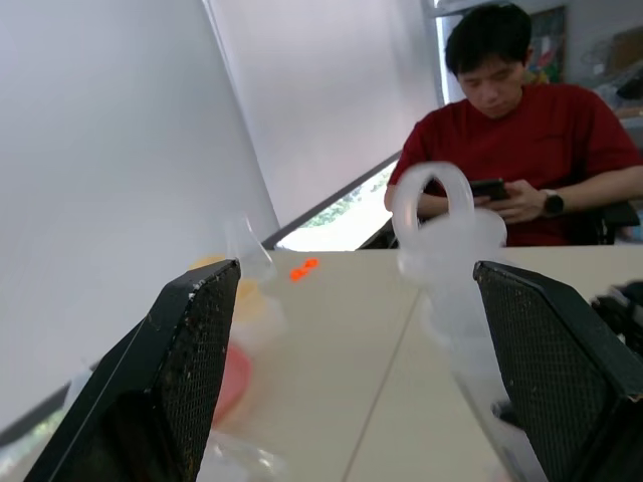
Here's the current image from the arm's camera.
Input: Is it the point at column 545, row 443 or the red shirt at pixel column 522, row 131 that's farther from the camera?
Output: the red shirt at pixel column 522, row 131
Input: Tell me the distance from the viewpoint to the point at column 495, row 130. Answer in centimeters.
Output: roughly 101.9 centimeters
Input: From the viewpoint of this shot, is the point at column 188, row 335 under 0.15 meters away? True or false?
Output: true
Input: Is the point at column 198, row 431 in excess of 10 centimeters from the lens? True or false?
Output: false
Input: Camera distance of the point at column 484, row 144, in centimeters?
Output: roughly 102.3 centimeters
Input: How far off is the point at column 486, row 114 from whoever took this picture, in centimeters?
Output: roughly 103.1 centimeters
